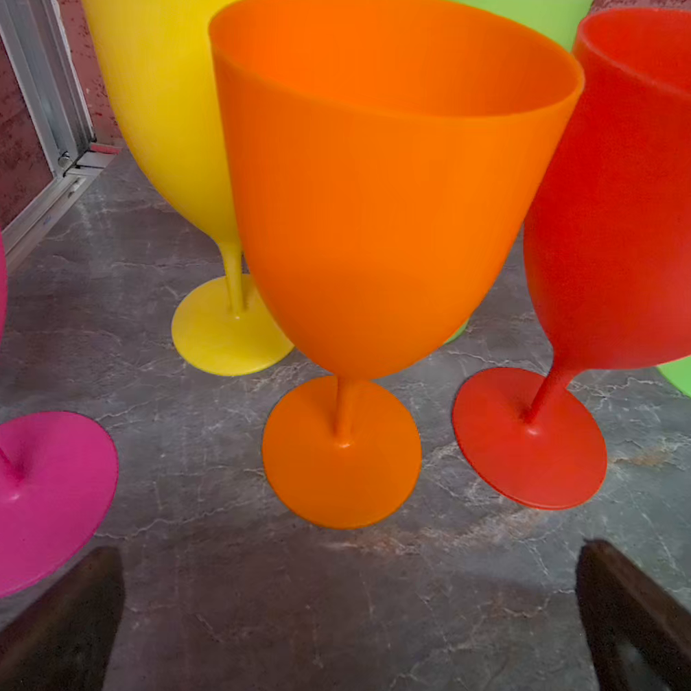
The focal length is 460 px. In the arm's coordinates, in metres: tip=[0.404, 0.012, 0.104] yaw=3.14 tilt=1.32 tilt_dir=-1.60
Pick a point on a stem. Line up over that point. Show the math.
Stem: pixel (238, 309)
Spot straight below the gripper: (329, 682)
Gap right in the picture ~ -0.056 m
Gap up in the picture ~ 0.159 m
Picture right, in the arm's axes = (cos(yaw), sin(yaw)) = (cos(3.14), sin(3.14)) = (-1.000, 0.002)
Picture up, in the arm's axes = (-sin(yaw), cos(yaw)) = (-0.002, -1.000)
Move = gap right * picture right + gap up * picture up = -0.056 * (-1.000, 0.002) + 0.159 * (-0.002, -1.000) = (0.056, -0.159) m
Goal = tip + move = (0.404, 0.012) + (0.056, -0.159) = (0.460, -0.147) m
Length of the move = sqrt(0.056**2 + (-0.159)**2) = 0.169 m
Lined up already (within 0.02 m)? 0.169 >= 0.02, so no
